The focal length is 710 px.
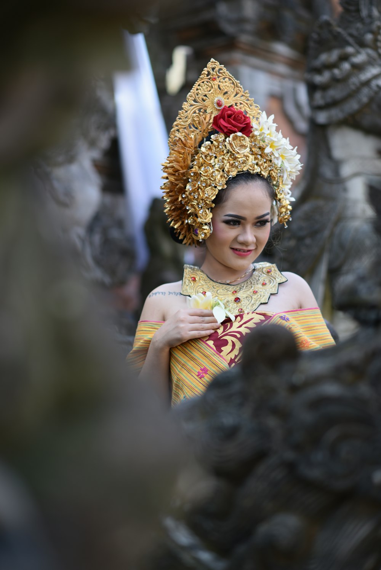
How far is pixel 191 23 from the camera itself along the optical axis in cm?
831

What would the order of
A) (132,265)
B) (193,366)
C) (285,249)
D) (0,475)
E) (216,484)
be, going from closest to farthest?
(0,475) → (216,484) → (193,366) → (285,249) → (132,265)

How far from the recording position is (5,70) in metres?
1.04

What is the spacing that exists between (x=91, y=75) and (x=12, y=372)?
46 cm

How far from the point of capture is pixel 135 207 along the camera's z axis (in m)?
8.07

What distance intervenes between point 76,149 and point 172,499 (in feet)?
20.4

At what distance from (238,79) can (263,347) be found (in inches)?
281

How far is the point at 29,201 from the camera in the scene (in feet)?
3.77

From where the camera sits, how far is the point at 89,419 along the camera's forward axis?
1.09 metres

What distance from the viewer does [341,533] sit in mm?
1224

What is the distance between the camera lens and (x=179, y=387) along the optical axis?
8.36 ft

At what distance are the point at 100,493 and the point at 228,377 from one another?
0.38 m

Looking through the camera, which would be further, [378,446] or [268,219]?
[268,219]

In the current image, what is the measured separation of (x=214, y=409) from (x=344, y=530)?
312 millimetres

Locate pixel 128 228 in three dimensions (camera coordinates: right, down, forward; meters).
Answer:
(-0.68, -0.62, 7.85)

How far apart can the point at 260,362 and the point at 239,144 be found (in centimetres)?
156

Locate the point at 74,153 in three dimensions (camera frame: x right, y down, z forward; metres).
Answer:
(-1.14, -1.29, 6.96)

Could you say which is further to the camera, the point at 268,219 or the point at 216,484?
the point at 268,219

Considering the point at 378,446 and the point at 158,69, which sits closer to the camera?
the point at 378,446

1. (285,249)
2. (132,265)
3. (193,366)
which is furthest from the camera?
(132,265)

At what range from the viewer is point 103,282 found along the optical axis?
6.92 meters

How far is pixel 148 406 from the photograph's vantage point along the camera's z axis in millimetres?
1154

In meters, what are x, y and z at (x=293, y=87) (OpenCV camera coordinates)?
(1.28, -2.47, 8.90)
